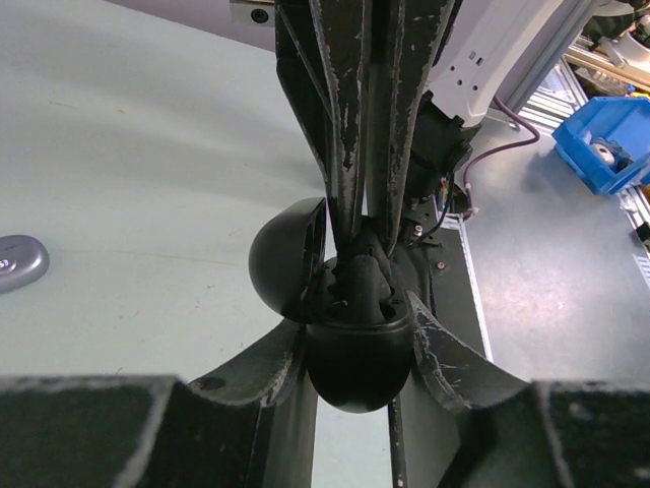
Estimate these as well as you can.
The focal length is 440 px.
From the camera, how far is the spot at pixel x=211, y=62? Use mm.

670 mm.

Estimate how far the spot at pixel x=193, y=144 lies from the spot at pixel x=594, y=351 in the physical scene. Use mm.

578 mm.

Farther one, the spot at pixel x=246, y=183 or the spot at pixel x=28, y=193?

The spot at pixel x=246, y=183.

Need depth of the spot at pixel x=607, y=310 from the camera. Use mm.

589 mm.

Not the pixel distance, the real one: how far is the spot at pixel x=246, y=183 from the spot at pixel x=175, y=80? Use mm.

200 mm.

